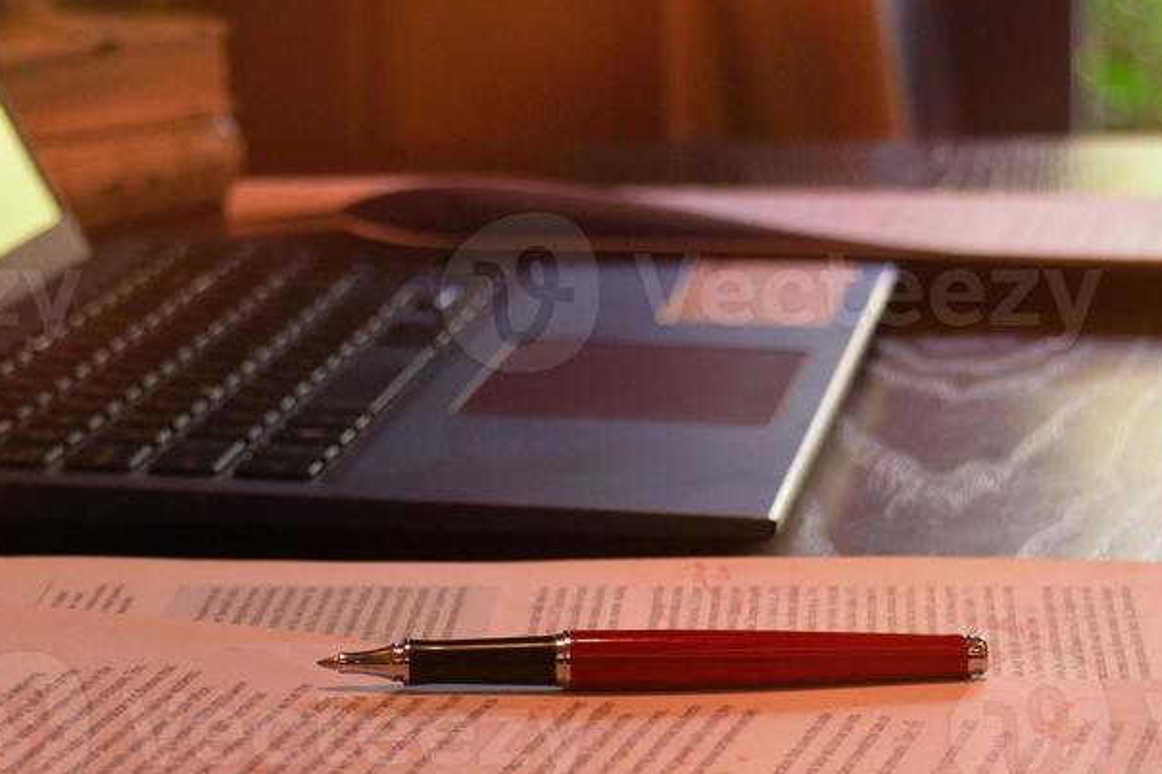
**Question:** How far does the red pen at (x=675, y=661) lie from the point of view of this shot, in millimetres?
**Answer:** 709

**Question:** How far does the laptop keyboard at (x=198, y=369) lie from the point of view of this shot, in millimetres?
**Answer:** 937

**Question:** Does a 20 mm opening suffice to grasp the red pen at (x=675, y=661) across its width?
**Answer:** Yes.

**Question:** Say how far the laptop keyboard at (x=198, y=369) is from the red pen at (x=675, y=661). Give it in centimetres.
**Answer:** 24.6

